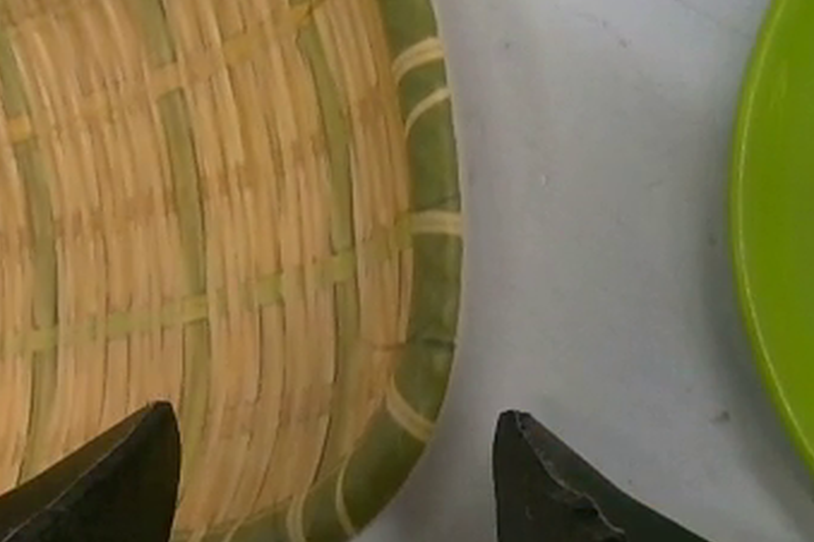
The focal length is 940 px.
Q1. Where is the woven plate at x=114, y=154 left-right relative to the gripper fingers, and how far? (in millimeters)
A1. My estimate is 55 millimeters left.

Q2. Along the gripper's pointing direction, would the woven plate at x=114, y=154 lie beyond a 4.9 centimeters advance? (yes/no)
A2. yes

